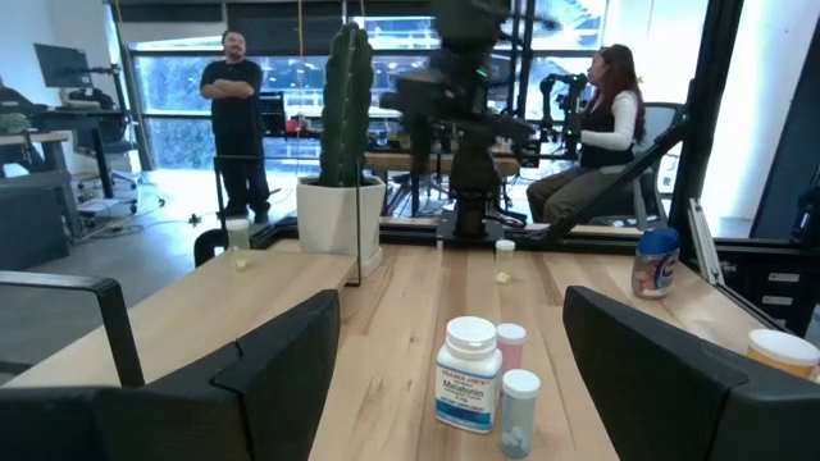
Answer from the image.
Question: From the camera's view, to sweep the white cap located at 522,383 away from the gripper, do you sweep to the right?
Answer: Yes.

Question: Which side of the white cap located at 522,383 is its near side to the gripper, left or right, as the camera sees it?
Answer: Left.

